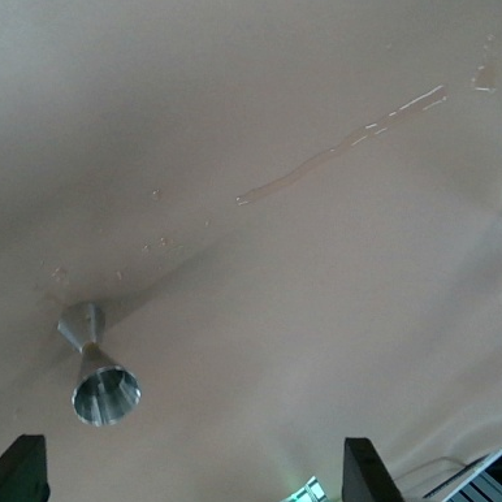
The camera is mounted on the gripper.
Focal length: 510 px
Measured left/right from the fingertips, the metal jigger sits 8.2 cm left.
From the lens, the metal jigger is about 38.1 cm away.
